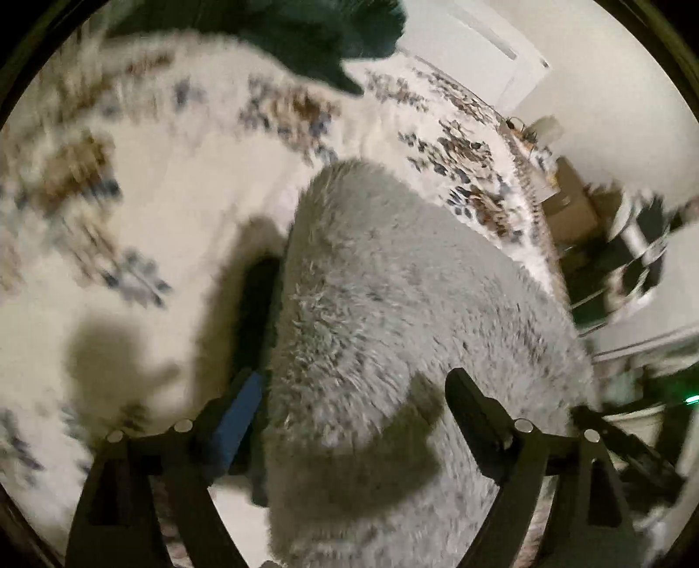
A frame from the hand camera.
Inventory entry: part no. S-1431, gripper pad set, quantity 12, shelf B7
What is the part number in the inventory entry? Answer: S-1431
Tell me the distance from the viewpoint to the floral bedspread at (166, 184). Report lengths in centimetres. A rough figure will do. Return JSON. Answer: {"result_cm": 23}
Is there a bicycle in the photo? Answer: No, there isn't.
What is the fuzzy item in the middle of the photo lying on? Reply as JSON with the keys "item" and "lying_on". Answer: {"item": "fuzzy item", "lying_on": "bed with a flower-patterned cover"}
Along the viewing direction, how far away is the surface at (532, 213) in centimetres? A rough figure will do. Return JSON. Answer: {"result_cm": 66}
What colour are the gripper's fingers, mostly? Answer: The gripper's fingers are mostly black.
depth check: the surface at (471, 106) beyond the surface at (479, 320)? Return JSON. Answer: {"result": true}
